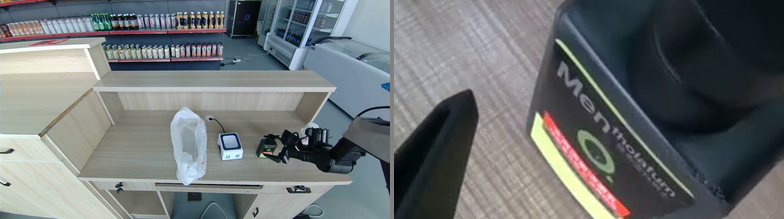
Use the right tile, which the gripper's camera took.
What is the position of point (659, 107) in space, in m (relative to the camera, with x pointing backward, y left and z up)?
(-0.095, -0.015, 0.001)

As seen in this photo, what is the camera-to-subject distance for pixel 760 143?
10.1 cm

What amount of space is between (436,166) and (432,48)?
11.3 cm

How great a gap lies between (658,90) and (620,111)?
0.057 ft

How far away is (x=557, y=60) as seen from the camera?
0.11 m

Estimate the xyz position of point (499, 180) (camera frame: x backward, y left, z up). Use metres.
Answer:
(-0.185, 0.036, -0.029)

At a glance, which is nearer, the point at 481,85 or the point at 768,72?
the point at 768,72

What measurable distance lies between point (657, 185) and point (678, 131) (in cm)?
2.3

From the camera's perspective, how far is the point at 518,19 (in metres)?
0.21

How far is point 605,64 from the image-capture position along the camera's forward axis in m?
0.10

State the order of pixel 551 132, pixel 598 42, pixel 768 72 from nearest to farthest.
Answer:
pixel 768 72, pixel 598 42, pixel 551 132

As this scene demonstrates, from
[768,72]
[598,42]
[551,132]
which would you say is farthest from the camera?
[551,132]

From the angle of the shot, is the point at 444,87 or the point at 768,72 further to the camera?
the point at 444,87

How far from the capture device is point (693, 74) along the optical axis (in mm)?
80

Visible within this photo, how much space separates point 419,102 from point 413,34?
0.03 meters

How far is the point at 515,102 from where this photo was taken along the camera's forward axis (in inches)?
7.75

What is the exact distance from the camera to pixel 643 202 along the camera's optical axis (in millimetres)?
128

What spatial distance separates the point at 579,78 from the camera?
0.11m

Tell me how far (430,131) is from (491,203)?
0.272 feet

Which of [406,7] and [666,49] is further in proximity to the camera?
[406,7]

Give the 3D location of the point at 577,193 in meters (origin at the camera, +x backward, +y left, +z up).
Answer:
(-0.172, 0.004, -0.033)

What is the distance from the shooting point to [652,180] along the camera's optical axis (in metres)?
0.12
